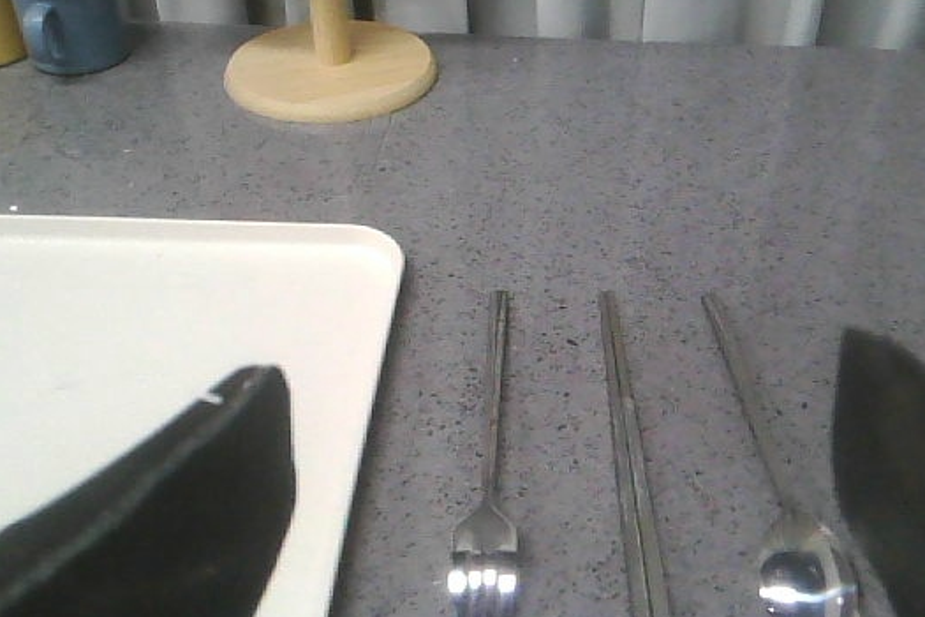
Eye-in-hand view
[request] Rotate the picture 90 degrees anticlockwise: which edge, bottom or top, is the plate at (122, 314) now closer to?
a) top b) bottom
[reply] b)
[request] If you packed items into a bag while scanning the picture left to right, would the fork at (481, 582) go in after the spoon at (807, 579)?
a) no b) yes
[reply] a)
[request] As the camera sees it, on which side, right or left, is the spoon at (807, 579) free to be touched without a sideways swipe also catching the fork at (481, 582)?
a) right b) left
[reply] a)
